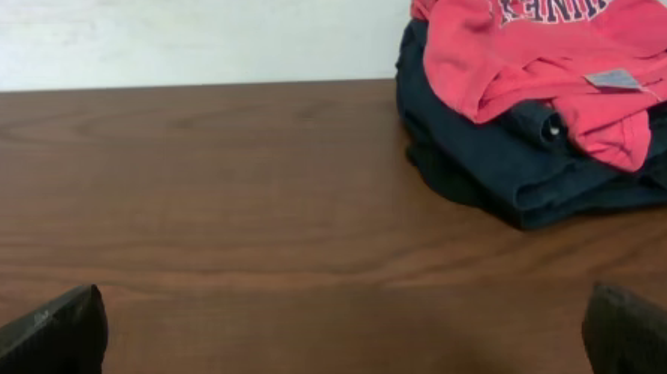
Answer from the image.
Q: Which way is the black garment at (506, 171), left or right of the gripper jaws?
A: right
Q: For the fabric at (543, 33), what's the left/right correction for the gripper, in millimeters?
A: right by 176mm
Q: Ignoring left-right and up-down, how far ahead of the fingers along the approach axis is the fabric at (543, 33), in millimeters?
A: 359mm
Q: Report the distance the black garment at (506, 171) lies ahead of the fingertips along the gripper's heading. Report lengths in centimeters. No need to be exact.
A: 24cm
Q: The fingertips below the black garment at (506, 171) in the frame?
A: yes
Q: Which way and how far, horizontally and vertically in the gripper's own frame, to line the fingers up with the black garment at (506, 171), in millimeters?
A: right by 117mm and down by 89mm
